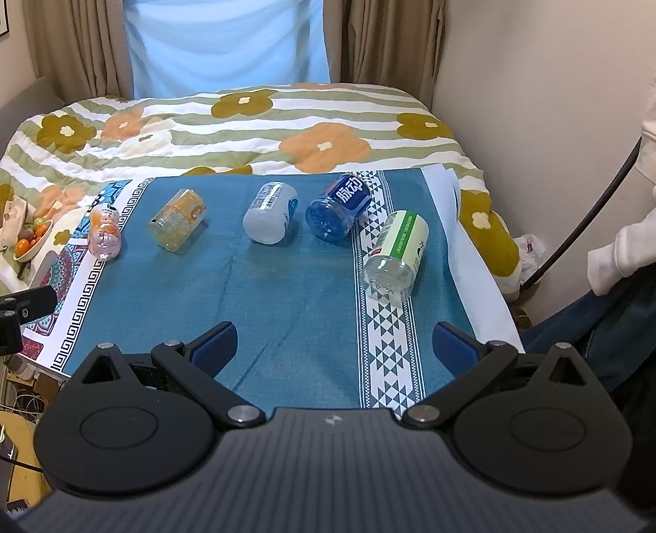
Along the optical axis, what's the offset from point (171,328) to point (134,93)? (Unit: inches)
My estimate is 40.4 inches.
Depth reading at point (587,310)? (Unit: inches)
Roughly 11.5 inches from the viewpoint.
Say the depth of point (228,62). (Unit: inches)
That's 53.3 inches.
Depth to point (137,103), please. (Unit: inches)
44.8 inches, roughly.
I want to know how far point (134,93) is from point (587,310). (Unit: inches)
It comes to 83.6 inches.
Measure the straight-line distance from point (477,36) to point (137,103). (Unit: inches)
Estimated: 60.8 inches.
